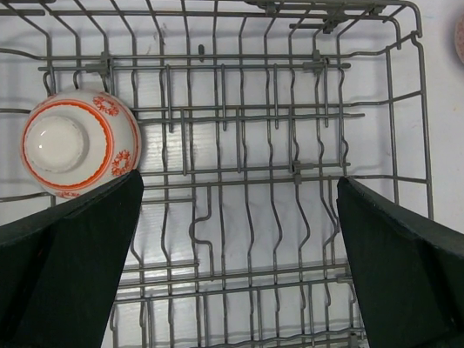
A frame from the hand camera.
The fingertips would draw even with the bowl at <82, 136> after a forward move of 11 cm.
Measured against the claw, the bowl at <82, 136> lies left.
